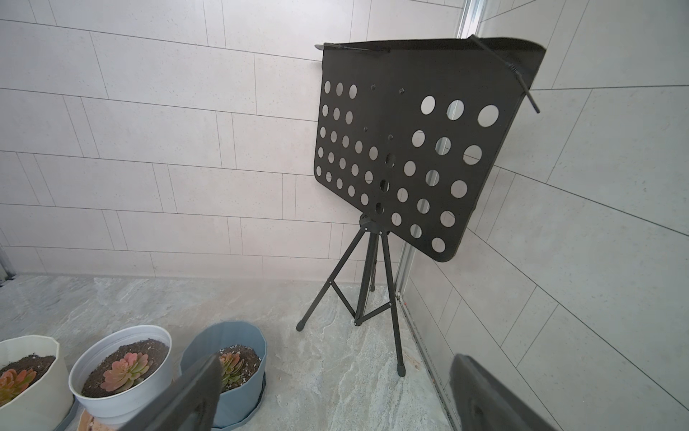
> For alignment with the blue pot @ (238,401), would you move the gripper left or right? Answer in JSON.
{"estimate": "left"}
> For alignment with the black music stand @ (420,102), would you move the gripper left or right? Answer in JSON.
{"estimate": "right"}
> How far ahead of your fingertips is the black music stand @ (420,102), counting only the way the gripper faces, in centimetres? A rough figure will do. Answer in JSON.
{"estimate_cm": 34}
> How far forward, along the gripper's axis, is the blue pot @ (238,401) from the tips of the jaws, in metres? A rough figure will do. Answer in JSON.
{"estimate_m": 0.17}
